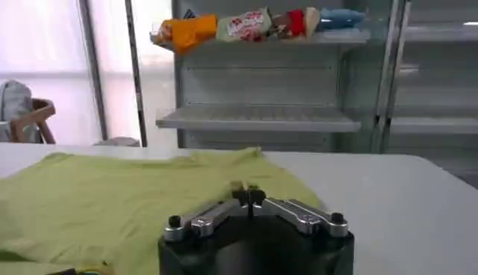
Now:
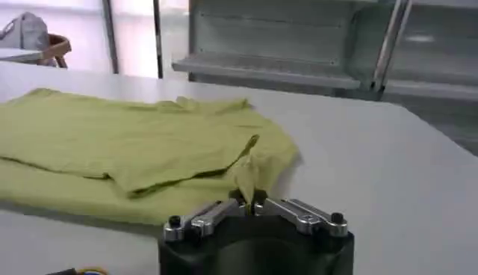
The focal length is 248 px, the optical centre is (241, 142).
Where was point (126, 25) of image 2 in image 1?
[114, 84]
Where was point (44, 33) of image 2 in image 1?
[27, 98]
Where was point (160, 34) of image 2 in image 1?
[141, 92]
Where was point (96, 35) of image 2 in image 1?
[84, 96]
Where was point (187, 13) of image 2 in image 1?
[172, 68]
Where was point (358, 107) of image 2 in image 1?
[373, 166]
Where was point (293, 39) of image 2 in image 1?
[284, 85]
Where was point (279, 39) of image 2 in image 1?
[269, 85]
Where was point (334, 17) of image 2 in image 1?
[323, 60]
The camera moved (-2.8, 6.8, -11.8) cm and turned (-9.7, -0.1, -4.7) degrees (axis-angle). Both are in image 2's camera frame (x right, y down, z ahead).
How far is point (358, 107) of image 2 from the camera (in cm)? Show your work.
Match in image 1: (373, 166)
Lens distortion: small
With the camera's turn undone = (373, 166) rotated by (9.7, 0.1, 4.7) degrees = (372, 135)
Parallax in y = 135 − 107 = 28 px
Pixels from centre = 135 − 142 = -7 px
Depth = (focal length × move down − pixels from centre × move ahead) / parallax = (248 × 6.8 − (-7) × (-11.8)) / 28 = (1686.4 − 82.6) / 28 = 1603.8 / 28 = 57.3 cm
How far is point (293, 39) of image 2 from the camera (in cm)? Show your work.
Match in image 1: (284, 85)
Lens distortion: small
With the camera's turn undone = (284, 85) rotated by (9.7, 0.1, 4.7) degrees = (293, 43)
Parallax in y = 43 − 39 = 4 px, too small to triangulate
Depth by eye ≈ 141.3 cm
